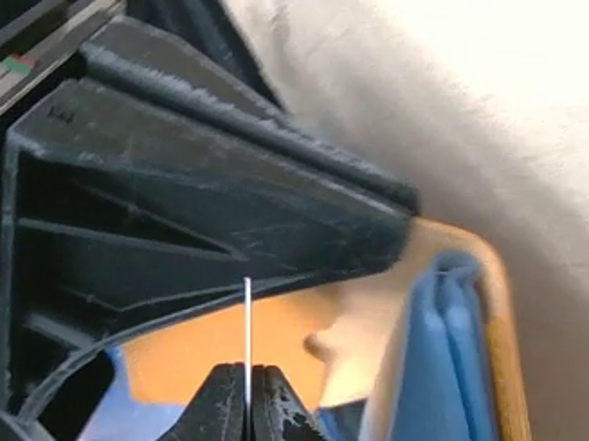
the spot at <283, 427> depth	103 millimetres
3D distance between the spot at <485, 72> and the spot at <283, 427>	122 millimetres
measured depth of the spot at <254, 393>	120 millimetres
distance camera to the spot at <103, 22>	182 millimetres
range the spot at <132, 53> to the spot at <480, 22>	84 millimetres
the spot at <501, 159> ↔ the spot at <254, 393> distance	105 millimetres
camera depth of the spot at <480, 22>	193 millimetres
